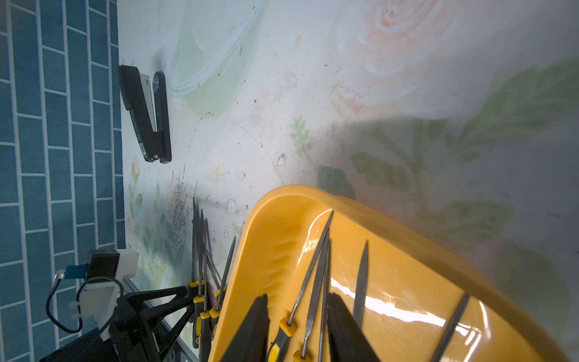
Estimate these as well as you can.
### how far away is pixel [243, 222] from pixel [374, 300]
Report lengths in mm. A rough figure will do. Just the number.
159

### Find the distance between pixel [87, 239] and the camera. Report lengths in mm. A rough figure will do. Just the number.
547

### Pixel [87, 239] is how far from pixel [188, 178] in mm? A rough figure will do. Just the number.
465

### depth from camera for pixel [243, 222]
Report lengths in mm. A rough figure will do. Just the number.
250

### For pixel [298, 318] and pixel [171, 265], whose distance to the camera is larger?
pixel [171, 265]

### What's the distance from my viewpoint to pixel [188, 178] in mm? A rough figure will do. Just the number.
329

